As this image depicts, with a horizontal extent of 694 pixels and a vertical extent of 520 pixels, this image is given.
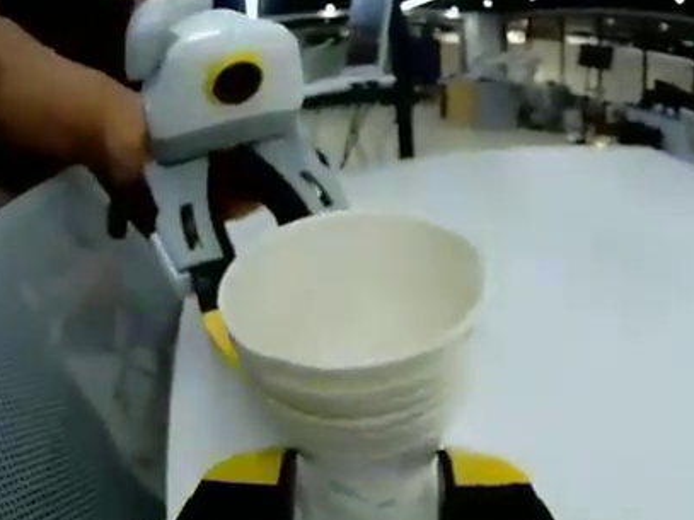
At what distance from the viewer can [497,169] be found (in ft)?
1.811

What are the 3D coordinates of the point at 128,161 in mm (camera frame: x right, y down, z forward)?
(-127, -60, 179)

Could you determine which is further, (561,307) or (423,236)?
(561,307)

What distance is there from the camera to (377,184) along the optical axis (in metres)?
0.514

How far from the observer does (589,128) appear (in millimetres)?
4246

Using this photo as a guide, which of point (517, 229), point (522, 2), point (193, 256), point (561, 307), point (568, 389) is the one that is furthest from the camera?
point (522, 2)

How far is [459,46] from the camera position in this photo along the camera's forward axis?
16.879 ft

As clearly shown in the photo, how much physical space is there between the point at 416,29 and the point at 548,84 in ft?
7.774

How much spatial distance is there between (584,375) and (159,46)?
0.946ft

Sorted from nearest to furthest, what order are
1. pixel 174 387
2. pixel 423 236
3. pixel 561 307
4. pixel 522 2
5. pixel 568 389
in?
pixel 423 236 < pixel 568 389 < pixel 174 387 < pixel 561 307 < pixel 522 2

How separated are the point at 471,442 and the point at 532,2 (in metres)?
6.716

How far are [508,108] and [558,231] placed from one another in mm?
5419

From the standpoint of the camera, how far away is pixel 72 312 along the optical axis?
20.0 centimetres

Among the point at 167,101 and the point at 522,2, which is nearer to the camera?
the point at 167,101

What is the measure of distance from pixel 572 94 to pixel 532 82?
26.08 inches

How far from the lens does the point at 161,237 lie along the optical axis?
148mm

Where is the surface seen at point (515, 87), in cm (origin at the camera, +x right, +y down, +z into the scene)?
(251.2, -268.7, 465.0)

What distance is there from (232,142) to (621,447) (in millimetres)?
257

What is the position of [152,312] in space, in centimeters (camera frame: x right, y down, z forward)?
(-16.8, 4.2, 27.9)

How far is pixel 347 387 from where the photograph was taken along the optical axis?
73mm

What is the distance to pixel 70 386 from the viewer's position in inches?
6.58

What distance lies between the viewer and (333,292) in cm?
12.3
